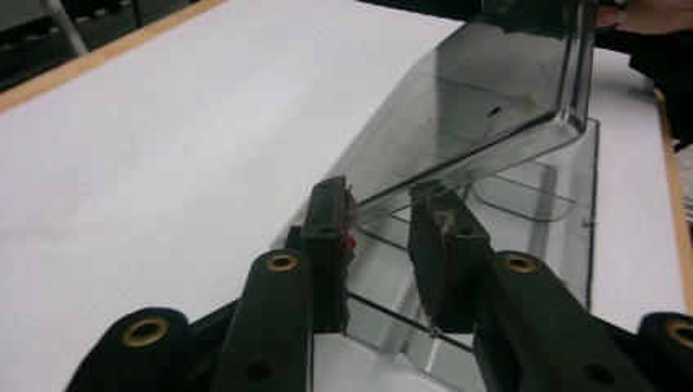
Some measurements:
Measured point to point, the surface at (121, 165) and the box at (540, 203) are 293 mm apart.
The surface at (525, 348) lies at a distance from the surface at (621, 177) of about 264 mm.
From the viewpoint of this photo, the surface at (154, 231) is 218 mm away.
As far as I can tell, the box at (540, 203) is 231 mm from the camera.
The surface at (121, 165) is more remote from the camera than the surface at (525, 348) by 202 mm.
As far as I can tell, the surface at (621, 177) is 252 mm from the camera.
Of the surface at (667, 142) and the surface at (66, 268), the more distant from the viewpoint is the surface at (667, 142).
From the lens, the surface at (342, 129) is about 285 mm away.
